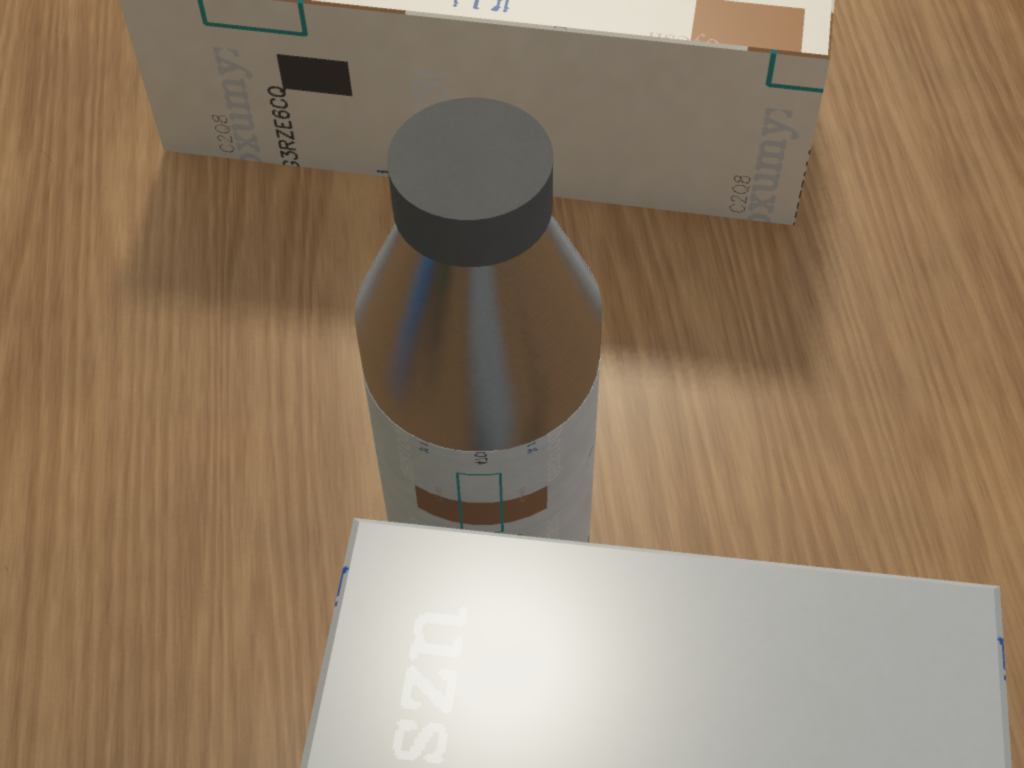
**Tell me how far into the scene the spot at pixel column 618, row 307 sits, measured from the camera.**
The scene depth at the spot at pixel column 618, row 307 is 43 centimetres.

**So how far away from us is the bottle at pixel column 480, row 332 in this picture?**
From the viewpoint of this photo, the bottle at pixel column 480, row 332 is 28 centimetres away.

**Let me know the depth of the spot at pixel column 979, row 490.**
Relative to the camera, the spot at pixel column 979, row 490 sits at a depth of 39 centimetres.

**What's the camera's distance to the spot at pixel column 93, row 556?**
The range from the camera to the spot at pixel column 93, row 556 is 39 centimetres.

**Next, the distance between the bottle at pixel column 480, row 332 and the spot at pixel column 93, row 556.**
The straight-line distance between the bottle at pixel column 480, row 332 and the spot at pixel column 93, row 556 is 16 centimetres.

**Depth order question: does the spot at pixel column 478, row 81 come after the spot at pixel column 536, row 393 going away from the camera?**
Yes

**Work out how far the spot at pixel column 245, row 19 is from the camera's viewpoint.**
The distance from the camera to the spot at pixel column 245, row 19 is 42 centimetres.

**distance from camera to the spot at pixel column 365, row 149?**
The spot at pixel column 365, row 149 appears at a camera distance of 45 centimetres.

